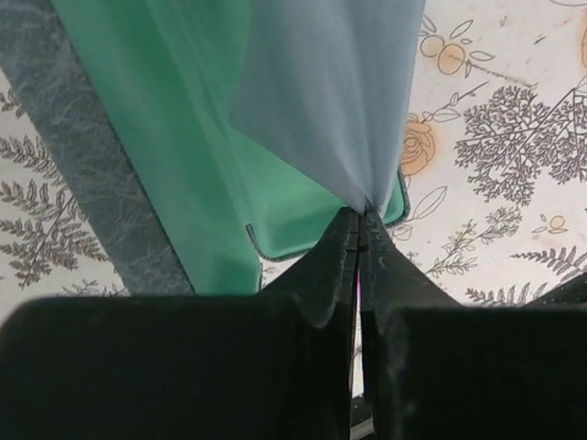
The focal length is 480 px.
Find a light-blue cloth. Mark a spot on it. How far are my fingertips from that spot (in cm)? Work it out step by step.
Where the fingertips would meet: at (357, 216), depth ≈ 14.9 cm
Light-blue cloth: at (338, 40), depth ≈ 13.0 cm
Forward = object depth − fingertip depth = 13.0 − 14.9 = -1.9 cm
Right of the fingertips ≈ -0.5 cm
Down from the fingertips ≈ -5.0 cm
Distance = √(forward² + right² + down²) = √((-1.9)² + (-0.5)² + (-5.0)²) = 5.4 cm
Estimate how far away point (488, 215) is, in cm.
22.8
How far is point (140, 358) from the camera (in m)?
0.031
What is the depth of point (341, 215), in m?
0.133
